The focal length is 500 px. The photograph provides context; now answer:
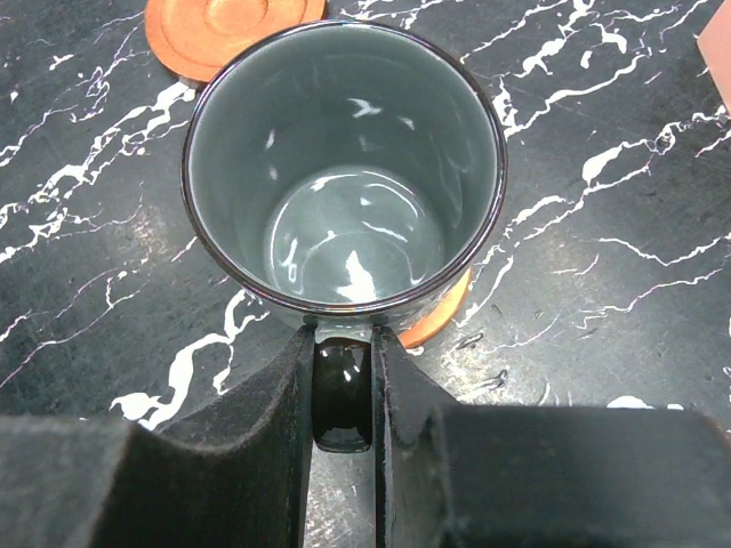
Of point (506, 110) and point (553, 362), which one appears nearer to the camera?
point (553, 362)

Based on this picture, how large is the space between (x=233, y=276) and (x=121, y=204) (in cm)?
18.0

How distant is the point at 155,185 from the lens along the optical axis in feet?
0.90

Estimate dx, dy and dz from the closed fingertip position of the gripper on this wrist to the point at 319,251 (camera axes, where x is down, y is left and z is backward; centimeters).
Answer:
(-2.7, 1.0, -2.8)

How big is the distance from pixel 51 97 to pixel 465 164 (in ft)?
0.90

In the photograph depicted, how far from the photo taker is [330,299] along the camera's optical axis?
0.17 m

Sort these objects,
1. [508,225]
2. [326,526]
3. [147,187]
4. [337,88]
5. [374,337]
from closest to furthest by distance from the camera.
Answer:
[374,337]
[337,88]
[326,526]
[508,225]
[147,187]

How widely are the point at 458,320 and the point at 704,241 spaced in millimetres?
124

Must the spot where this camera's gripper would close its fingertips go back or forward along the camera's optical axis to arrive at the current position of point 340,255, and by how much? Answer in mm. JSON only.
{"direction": "forward", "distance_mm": 28}

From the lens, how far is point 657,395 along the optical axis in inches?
8.54

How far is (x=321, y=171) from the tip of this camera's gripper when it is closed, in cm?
6.5

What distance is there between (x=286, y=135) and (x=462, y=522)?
15.1cm

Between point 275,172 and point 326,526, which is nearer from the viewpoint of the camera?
point 275,172

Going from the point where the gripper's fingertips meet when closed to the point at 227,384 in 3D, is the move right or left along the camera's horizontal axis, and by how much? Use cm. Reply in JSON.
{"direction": "left", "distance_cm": 6.0}

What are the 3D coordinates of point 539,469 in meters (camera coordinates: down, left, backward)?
(0.013, -0.011, -0.031)

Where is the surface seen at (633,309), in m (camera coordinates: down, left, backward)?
(0.017, -0.125, -0.229)

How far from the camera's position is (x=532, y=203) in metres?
0.25

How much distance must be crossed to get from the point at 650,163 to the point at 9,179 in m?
0.35

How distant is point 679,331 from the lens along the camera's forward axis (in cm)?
22.4

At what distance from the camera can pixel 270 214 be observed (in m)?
0.17

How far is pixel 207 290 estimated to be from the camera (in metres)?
0.25

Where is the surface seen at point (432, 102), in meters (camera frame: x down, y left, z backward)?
(-0.052, -0.020, -0.151)

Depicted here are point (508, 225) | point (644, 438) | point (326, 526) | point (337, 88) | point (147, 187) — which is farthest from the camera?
point (147, 187)

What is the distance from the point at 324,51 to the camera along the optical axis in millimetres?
149

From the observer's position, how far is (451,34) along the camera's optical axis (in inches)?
11.17

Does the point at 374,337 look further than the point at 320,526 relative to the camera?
No

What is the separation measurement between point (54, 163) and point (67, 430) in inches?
12.11
